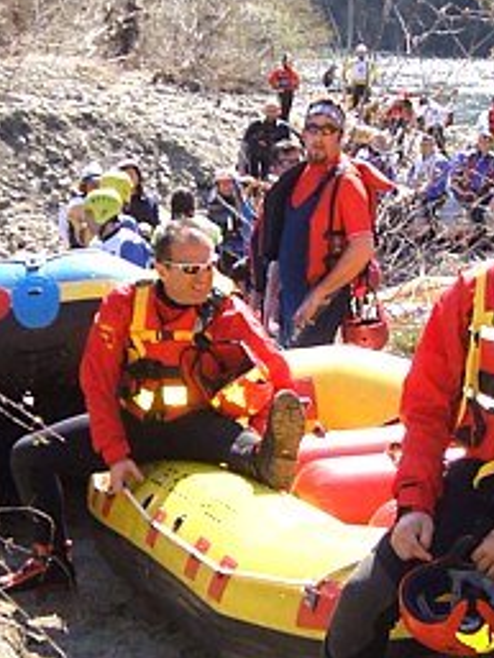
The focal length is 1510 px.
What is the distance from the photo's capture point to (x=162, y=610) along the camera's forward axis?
195 inches

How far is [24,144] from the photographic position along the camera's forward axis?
18.4 metres

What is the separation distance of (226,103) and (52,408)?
63.8 ft

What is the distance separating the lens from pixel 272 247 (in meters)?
7.09

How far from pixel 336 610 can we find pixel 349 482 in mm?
1314

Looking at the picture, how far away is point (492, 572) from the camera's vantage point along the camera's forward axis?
3.48 meters

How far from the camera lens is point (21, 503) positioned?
5.79 m

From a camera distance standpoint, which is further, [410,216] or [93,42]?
[93,42]

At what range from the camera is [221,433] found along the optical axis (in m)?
5.13

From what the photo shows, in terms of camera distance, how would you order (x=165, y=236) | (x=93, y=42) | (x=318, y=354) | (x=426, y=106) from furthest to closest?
(x=93, y=42)
(x=426, y=106)
(x=318, y=354)
(x=165, y=236)

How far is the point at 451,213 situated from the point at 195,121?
34.9 ft

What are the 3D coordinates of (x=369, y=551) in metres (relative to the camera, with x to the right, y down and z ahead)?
(0.32, 0.58, 3.95)

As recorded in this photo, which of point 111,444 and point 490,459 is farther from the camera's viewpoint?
point 111,444

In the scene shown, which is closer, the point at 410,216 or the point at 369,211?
the point at 369,211

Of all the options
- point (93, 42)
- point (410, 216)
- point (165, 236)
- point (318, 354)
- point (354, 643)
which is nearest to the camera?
point (354, 643)

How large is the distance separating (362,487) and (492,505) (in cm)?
131

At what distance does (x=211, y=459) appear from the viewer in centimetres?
513

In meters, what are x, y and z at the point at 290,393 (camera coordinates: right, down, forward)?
(0.14, 0.20, 4.81)

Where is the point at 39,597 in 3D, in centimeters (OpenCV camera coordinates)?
(-71, 93, 525)

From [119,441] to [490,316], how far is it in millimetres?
1778

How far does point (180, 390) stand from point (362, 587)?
167 cm

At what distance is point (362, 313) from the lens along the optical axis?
7.47m

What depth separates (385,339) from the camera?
297 inches
